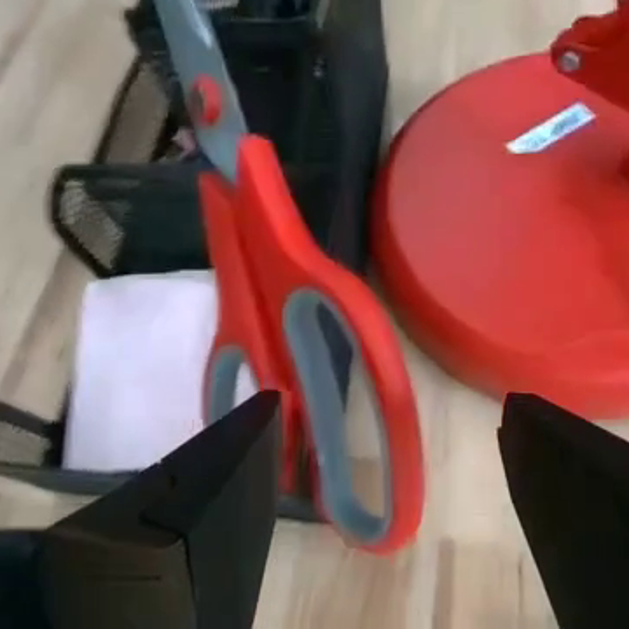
1. Which way does the blade located at [187, 28] travel if it's shoved inward, toward the photo's middle, right or left?
right
2. Turning the picture 90 degrees clockwise into portrait, which half would hold the blade located at [187, 28], the bottom or top?
top
3. If this image loads line by line from the bottom up, which of the blade located at [187, 28] or the scissors located at [282, 282] appears on screen first?
the scissors
